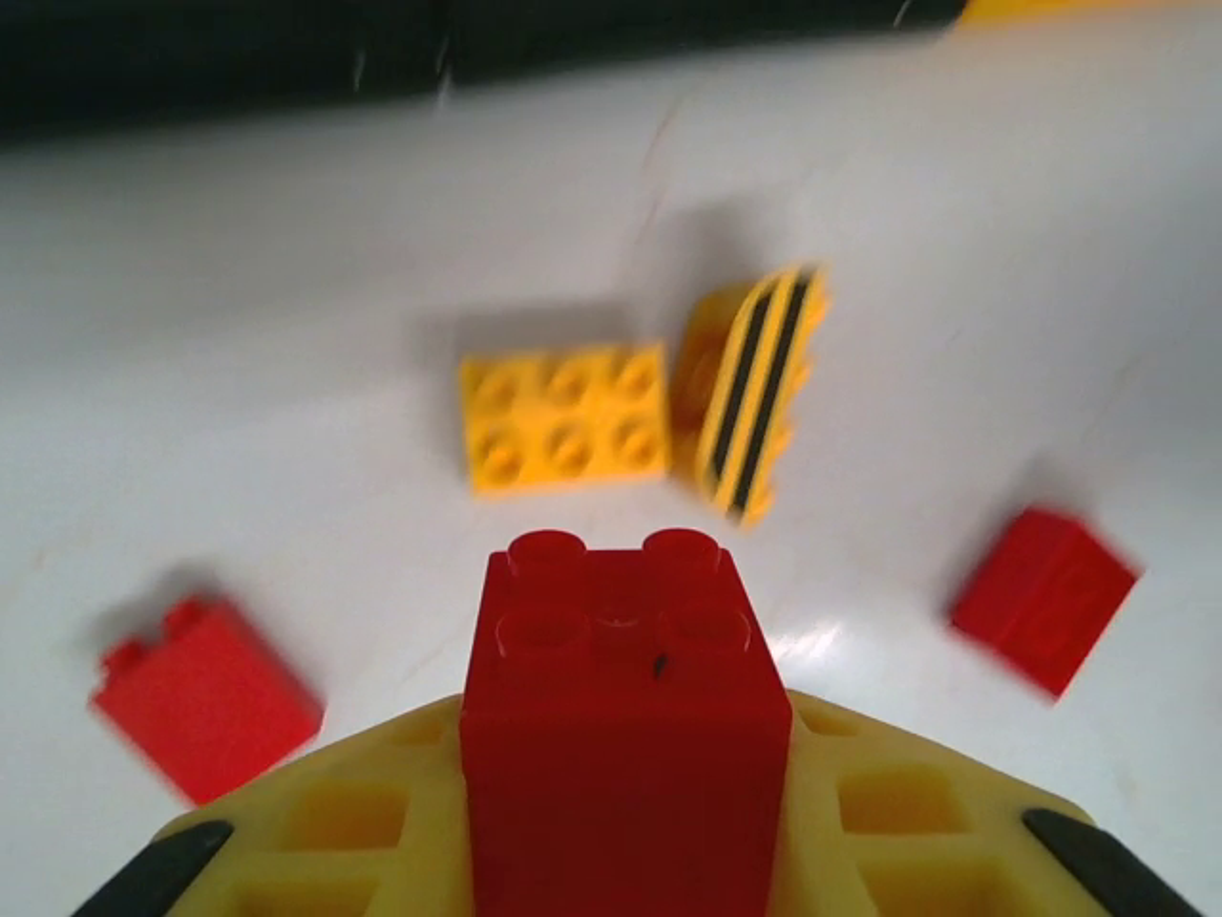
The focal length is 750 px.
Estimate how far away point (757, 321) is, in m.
0.171
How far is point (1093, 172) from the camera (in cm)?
22.6
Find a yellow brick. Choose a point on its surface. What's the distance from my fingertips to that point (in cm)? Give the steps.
Where the fingertips would meet: at (624, 737), depth: about 9.4 cm
Yellow brick: at (579, 415), depth: about 17.5 cm
Ahead = object depth - fingertip depth = 17.5 - 9.4 = 8.1 cm
Right of the fingertips: about -0.9 cm
Down from the fingertips: about -4.5 cm
Total distance = sqrt(ahead^2 + right^2 + down^2) = sqrt(8.1^2 + (-0.9)^2 + (-4.5)^2) = 9.3 cm
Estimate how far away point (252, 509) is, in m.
0.178
